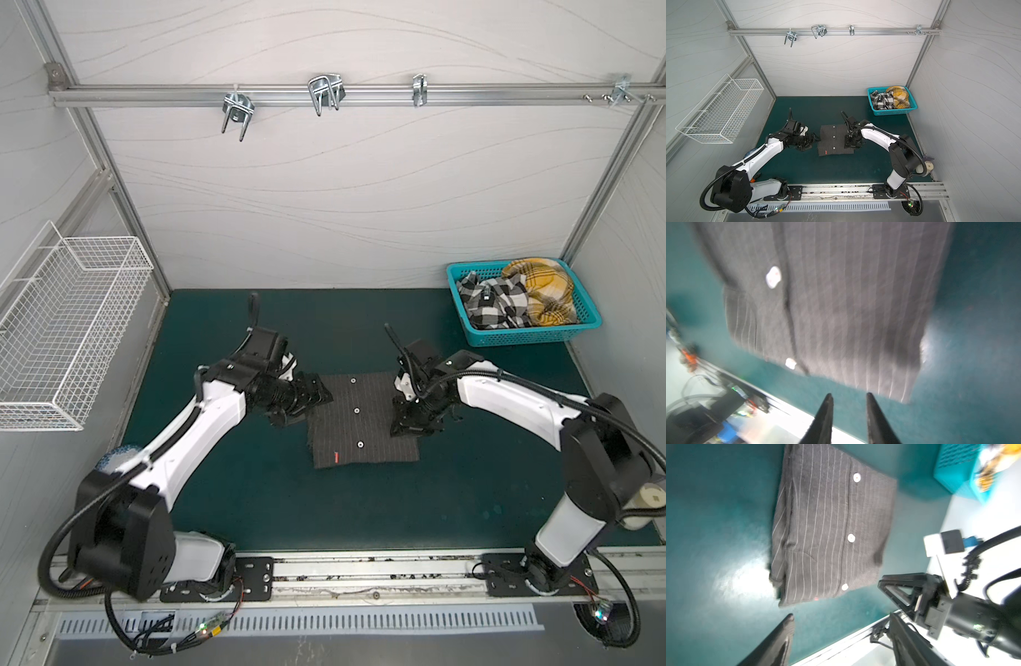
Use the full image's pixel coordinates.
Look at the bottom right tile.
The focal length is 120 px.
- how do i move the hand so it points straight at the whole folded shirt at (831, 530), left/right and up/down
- You'd go 0.01 m to the left and 0.03 m up.
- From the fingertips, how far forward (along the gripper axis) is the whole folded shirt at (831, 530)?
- Around 0.13 m to go.
